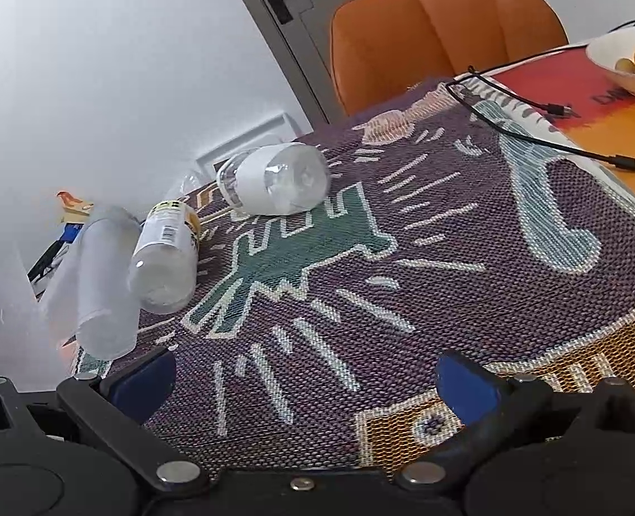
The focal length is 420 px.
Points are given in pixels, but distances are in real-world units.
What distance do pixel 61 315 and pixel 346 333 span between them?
1.146ft

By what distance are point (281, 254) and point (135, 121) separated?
1588 mm

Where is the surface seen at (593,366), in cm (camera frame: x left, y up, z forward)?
(-11.9, -4.6, 14.7)

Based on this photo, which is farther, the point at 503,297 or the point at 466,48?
the point at 466,48

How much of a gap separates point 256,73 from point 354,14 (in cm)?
94.4

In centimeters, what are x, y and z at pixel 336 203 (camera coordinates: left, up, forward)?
(-1.7, 4.8, 37.2)

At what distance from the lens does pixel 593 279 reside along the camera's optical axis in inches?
7.05

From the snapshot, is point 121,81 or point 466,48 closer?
point 466,48

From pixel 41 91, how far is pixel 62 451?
203.5 cm

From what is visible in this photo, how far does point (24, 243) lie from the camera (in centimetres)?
190.6

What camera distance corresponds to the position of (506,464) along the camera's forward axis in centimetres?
5.6

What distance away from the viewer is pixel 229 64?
1508 mm

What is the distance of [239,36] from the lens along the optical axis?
1443mm

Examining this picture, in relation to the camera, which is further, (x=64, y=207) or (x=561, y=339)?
(x=64, y=207)

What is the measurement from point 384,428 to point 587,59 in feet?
1.58

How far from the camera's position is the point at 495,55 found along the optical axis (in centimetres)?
66.8

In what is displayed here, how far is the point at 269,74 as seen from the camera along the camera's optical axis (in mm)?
1533

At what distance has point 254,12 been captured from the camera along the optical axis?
4.542 ft

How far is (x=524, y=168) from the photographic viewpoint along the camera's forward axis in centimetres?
27.3

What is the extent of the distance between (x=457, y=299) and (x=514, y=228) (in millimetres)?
65

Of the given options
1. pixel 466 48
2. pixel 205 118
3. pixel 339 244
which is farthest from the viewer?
pixel 205 118

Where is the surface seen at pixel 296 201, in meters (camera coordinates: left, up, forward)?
(0.019, 0.050, 0.368)

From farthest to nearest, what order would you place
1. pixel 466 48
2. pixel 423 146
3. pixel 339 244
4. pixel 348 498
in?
pixel 466 48
pixel 423 146
pixel 339 244
pixel 348 498
